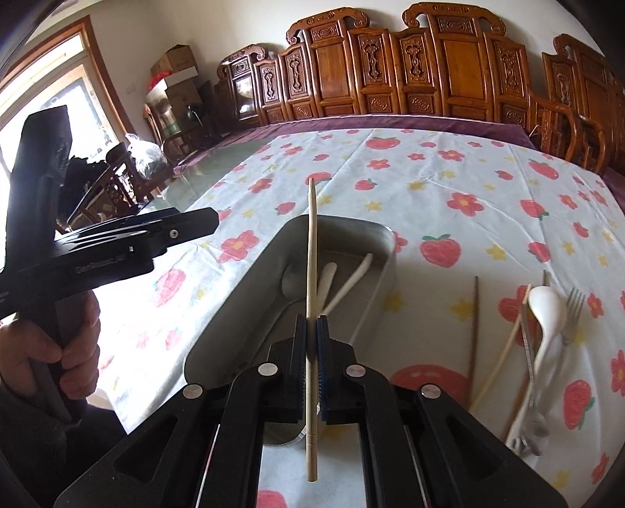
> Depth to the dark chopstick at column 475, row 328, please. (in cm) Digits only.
17.6
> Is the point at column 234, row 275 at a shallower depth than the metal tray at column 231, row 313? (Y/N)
N
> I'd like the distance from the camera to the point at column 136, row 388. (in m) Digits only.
0.220
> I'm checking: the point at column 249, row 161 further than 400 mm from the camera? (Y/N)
Y
